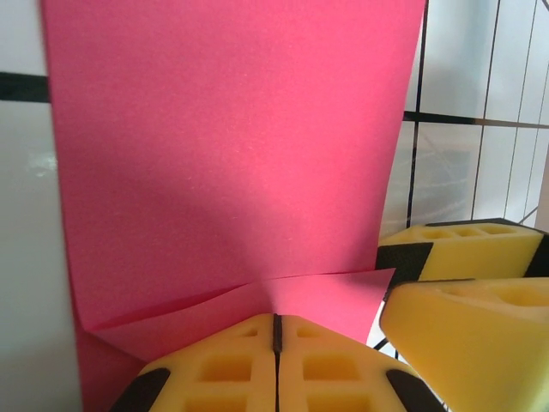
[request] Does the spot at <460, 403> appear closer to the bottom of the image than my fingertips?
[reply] yes
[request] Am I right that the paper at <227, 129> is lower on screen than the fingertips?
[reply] no
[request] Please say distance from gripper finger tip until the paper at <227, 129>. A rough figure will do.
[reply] 6 cm
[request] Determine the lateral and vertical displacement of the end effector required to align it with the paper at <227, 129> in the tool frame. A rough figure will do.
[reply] left by 1 cm, then up by 5 cm
